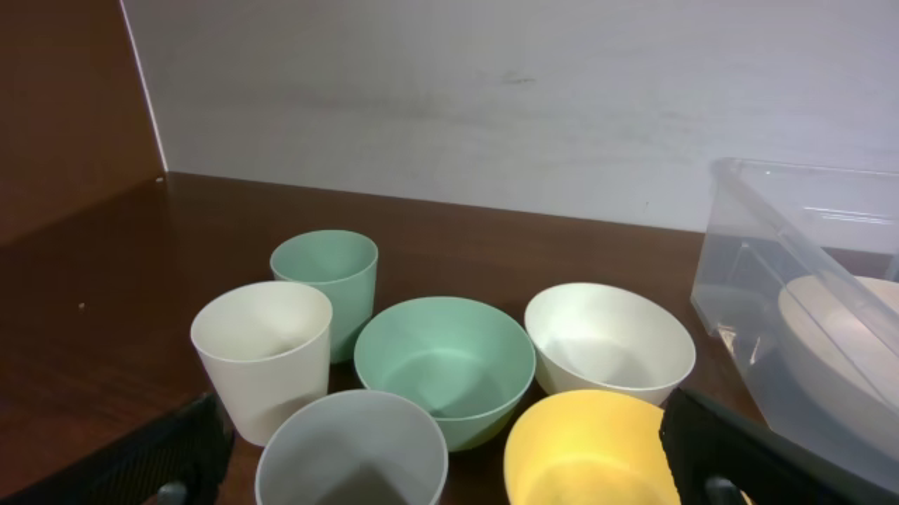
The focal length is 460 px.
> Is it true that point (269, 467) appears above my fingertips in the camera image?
no
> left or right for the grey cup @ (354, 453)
left
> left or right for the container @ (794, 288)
right
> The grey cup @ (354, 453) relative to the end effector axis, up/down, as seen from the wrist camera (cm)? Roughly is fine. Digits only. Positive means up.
-12
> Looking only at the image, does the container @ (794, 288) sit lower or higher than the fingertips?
higher
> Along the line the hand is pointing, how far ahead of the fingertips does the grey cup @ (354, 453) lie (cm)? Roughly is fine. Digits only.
9
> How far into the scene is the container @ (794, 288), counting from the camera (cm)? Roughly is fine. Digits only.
28
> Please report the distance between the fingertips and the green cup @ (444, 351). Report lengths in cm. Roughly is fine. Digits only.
28
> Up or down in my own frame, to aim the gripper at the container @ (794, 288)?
down
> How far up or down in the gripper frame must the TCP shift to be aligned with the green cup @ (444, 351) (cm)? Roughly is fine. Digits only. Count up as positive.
-16
